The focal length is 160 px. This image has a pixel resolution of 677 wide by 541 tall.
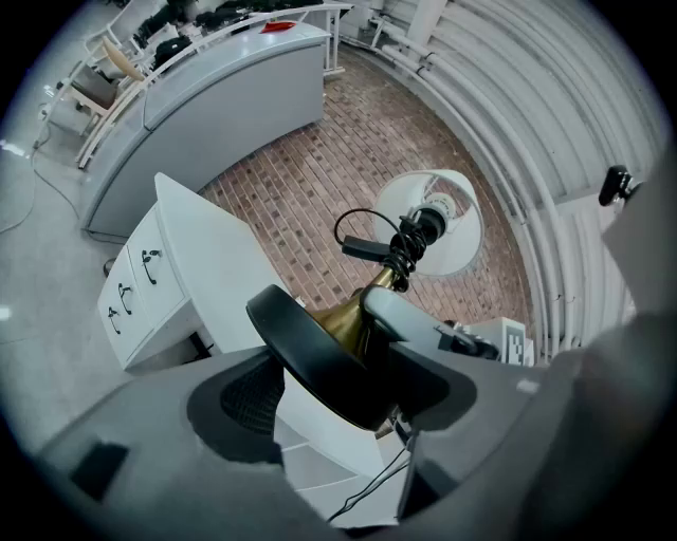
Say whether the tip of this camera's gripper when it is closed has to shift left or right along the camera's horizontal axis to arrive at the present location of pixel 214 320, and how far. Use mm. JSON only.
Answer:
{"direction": "left", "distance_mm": 278}

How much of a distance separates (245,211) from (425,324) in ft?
3.391

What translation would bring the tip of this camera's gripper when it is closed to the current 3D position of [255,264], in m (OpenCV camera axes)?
(-0.375, -0.069, 0.546)

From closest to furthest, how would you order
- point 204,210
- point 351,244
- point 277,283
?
point 351,244 → point 204,210 → point 277,283

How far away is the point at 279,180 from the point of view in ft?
2.824

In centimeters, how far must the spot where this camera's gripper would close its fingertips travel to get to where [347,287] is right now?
77.9

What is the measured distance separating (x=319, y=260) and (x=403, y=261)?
0.739 metres

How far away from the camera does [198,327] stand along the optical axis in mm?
252

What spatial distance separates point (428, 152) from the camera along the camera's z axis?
37.15 inches

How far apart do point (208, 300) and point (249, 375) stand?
1.128 ft

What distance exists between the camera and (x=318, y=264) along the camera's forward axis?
2.871ft

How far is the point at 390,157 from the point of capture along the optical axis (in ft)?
3.010

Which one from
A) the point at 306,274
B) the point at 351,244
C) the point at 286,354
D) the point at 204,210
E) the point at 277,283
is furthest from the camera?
the point at 306,274

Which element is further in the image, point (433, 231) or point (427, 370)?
point (433, 231)

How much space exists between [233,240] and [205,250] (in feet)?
0.709

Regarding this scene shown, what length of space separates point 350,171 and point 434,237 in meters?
0.892

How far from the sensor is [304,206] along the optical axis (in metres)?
0.871

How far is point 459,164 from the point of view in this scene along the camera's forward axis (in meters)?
0.968

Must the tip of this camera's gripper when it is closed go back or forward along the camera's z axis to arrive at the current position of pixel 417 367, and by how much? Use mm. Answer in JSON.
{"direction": "back", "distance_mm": 37}

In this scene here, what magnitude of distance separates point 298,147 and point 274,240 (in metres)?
0.634

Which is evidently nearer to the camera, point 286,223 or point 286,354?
point 286,354

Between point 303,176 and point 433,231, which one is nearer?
point 433,231

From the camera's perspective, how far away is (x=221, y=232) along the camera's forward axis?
505 millimetres

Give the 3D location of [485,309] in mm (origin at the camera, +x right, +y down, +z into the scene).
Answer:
(1138, 320, 968)

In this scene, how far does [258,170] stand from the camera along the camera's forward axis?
0.849m

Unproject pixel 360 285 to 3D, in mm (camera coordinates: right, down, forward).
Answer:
(120, 100, 891)

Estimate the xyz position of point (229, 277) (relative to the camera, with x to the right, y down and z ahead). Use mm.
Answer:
(-330, 28, 425)
